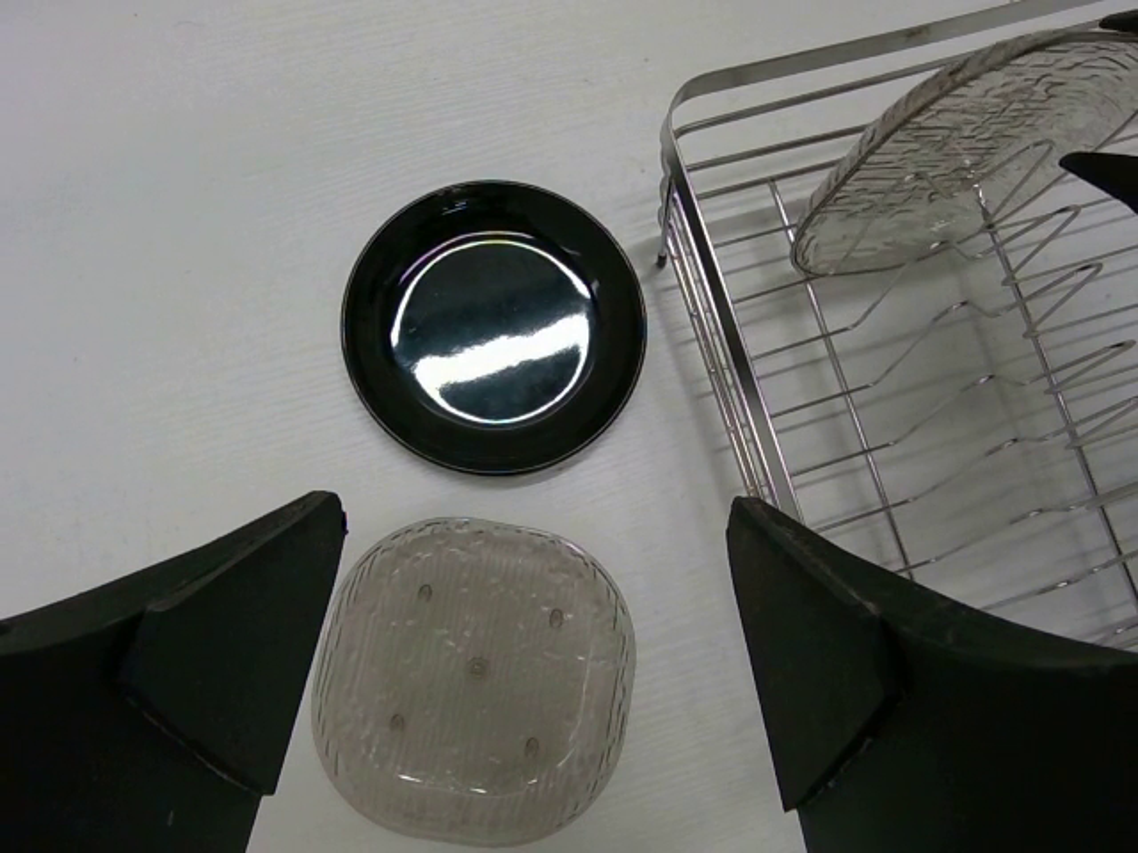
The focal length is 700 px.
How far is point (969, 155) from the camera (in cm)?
29.9
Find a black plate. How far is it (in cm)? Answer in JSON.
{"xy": [495, 302], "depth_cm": 35.7}
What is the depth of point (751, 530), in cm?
13.1
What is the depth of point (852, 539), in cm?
36.4
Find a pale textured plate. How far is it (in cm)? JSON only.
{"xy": [989, 125], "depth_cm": 27.9}
